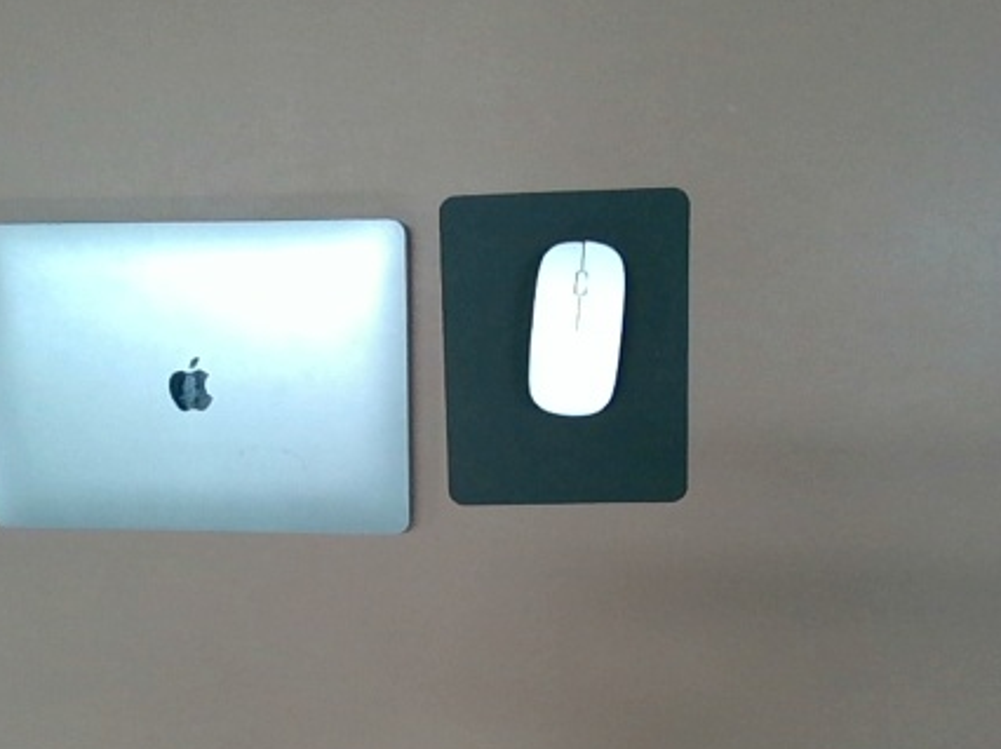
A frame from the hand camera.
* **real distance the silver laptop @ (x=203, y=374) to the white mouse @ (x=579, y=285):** 263 mm.
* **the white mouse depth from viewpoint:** 594 mm.
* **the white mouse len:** 113 mm.
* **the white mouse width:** 59 mm.
